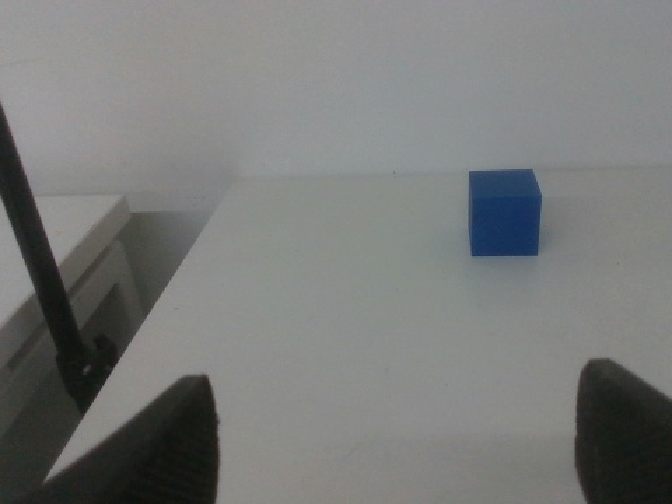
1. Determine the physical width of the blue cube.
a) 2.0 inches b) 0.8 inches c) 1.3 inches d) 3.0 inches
a
